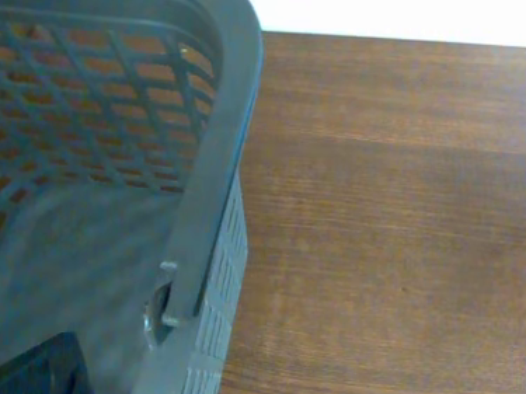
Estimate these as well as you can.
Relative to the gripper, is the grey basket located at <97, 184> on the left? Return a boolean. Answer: True
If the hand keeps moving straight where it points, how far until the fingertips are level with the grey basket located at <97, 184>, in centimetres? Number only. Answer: 35.4
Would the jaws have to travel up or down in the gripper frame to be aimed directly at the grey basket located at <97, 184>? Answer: down
